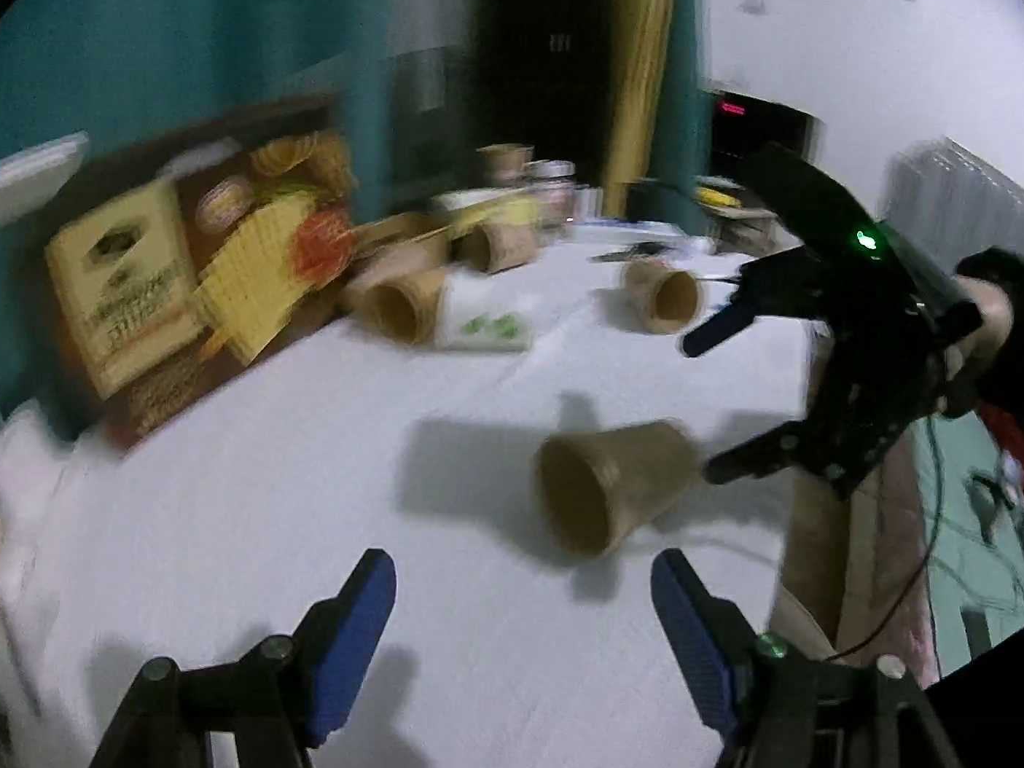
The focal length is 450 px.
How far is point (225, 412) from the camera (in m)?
0.342
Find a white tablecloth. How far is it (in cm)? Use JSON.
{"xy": [272, 525], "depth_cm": 25.9}
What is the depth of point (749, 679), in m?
0.066
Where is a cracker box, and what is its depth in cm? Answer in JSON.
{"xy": [162, 292], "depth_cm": 27.5}
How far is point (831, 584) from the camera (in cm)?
97.4
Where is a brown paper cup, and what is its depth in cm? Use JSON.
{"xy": [614, 485], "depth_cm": 21.7}
